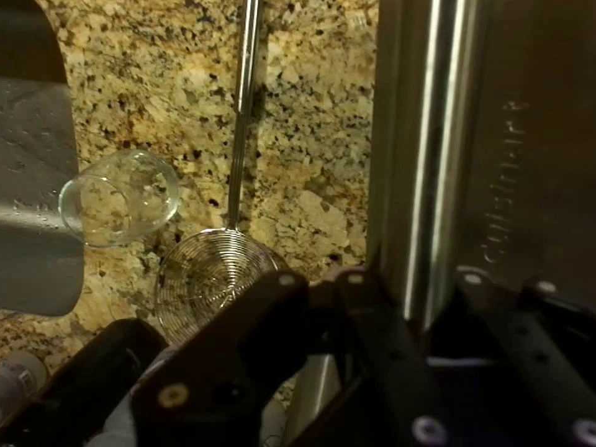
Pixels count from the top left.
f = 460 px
**Question:** Depth reading at the spot at pixel (131, 25) (inches)? No need to be exact.
**Answer:** The z-distance from the camera to the spot at pixel (131, 25) is 18 inches.

**Question:** Check the photo: how much farther is the spot at pixel (3, 140) than the spot at pixel (146, 51) (inches)? No need to be exact.
**Answer:** The depth of the spot at pixel (3, 140) exceeds that of the spot at pixel (146, 51) by 14 inches.

**Question:** Let me know the depth of the spot at pixel (207, 22). Measure in inches. No need to be exact.
**Answer:** Relative to the camera, the spot at pixel (207, 22) sits at a depth of 17 inches.

**Question:** The spot at pixel (115, 29): more than 40 inches from the lens or not? Yes or no?
**Answer:** no

**Question:** Please determine how far apart the spot at pixel (3, 140) and the spot at pixel (131, 25) are. Measure in inches. No need to be exact.
**Answer:** As the crow flies, the spot at pixel (3, 140) to the spot at pixel (131, 25) is 20 inches.

**Question:** Does the gap between the lens and the spot at pixel (236, 208) exceed 10 inches? Yes or no?
**Answer:** yes

